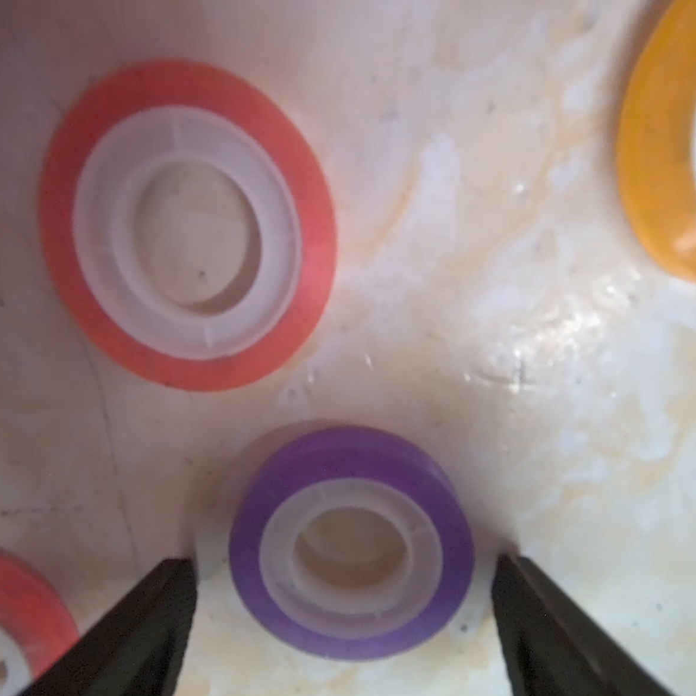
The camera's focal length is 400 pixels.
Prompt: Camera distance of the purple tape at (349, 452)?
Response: 8 centimetres

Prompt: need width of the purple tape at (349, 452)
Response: 5 centimetres

